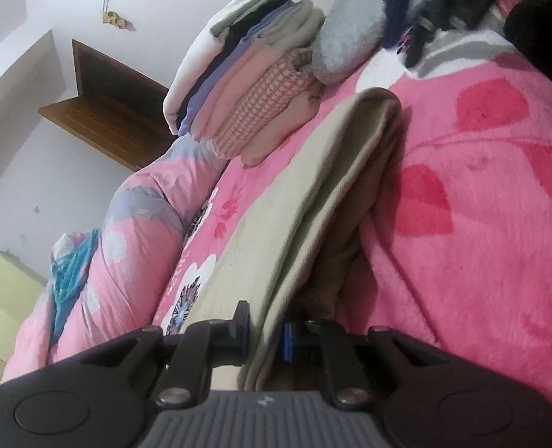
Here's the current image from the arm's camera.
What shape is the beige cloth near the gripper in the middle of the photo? a long, folded strip
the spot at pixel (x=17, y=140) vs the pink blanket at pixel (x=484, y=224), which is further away The spot at pixel (x=17, y=140)
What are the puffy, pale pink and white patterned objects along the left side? pillows
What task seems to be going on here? Fabric items are being folded and stacked on a bed.
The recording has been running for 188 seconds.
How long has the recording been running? 188 seconds
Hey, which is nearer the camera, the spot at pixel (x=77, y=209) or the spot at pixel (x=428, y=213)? The spot at pixel (x=428, y=213)
